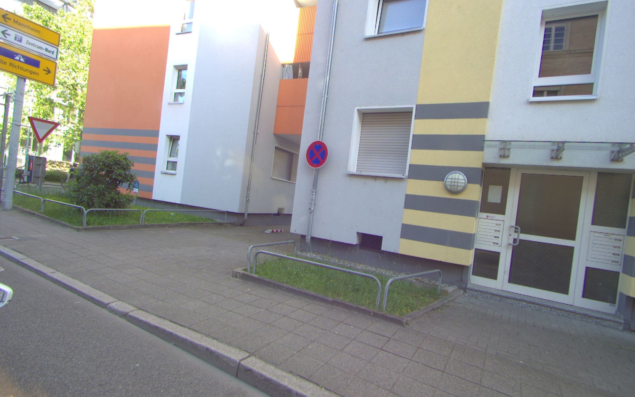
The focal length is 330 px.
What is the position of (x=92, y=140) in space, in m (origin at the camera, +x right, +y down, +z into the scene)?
(-10.84, -3.06, 15.63)

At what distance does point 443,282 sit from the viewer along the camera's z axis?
572cm

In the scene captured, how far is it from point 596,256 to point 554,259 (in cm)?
55

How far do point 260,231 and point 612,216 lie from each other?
30.7 feet

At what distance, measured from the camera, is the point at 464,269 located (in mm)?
5856

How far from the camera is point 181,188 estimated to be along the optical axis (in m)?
13.1

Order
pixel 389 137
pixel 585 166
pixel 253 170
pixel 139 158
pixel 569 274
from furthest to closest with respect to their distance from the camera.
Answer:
pixel 139 158 → pixel 253 170 → pixel 389 137 → pixel 569 274 → pixel 585 166

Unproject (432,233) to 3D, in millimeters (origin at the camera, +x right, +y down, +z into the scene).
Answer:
(2100, 458, 6013)

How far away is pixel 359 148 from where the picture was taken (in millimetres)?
7124

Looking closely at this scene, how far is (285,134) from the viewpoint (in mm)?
13000

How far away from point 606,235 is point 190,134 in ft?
42.0

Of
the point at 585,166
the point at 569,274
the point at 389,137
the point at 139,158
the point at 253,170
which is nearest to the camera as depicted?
the point at 585,166

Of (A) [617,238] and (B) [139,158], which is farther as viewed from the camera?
(B) [139,158]

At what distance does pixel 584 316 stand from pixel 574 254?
3.01 feet

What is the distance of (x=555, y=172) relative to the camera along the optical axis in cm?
551

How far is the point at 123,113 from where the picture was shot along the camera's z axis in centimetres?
1472

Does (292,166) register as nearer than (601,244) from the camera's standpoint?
No

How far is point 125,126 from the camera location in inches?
576

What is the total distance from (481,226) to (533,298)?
1.41 meters

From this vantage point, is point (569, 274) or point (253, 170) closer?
point (569, 274)

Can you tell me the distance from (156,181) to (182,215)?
3.45 meters

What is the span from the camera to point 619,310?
502cm

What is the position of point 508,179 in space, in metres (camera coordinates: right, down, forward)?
(3.38, -0.49, 5.81)
